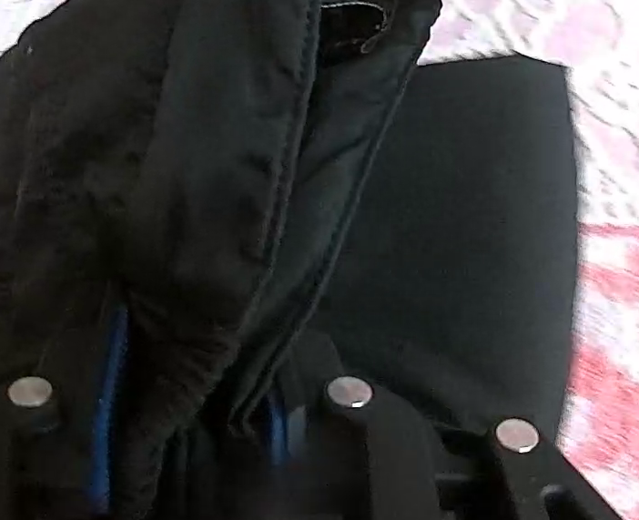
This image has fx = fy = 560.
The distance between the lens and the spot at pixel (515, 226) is 201 mm.
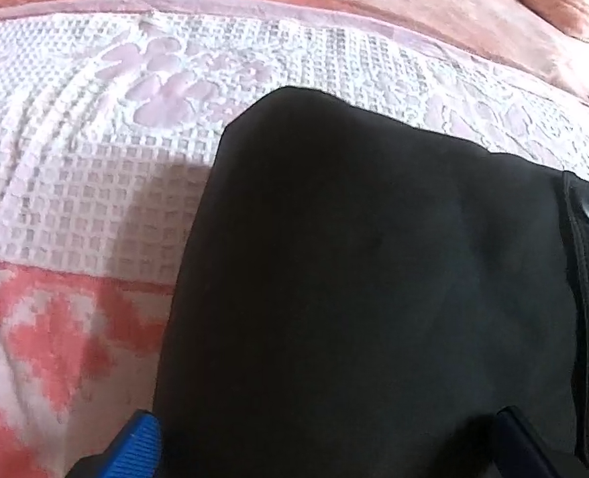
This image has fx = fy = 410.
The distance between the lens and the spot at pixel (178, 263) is 210 mm.
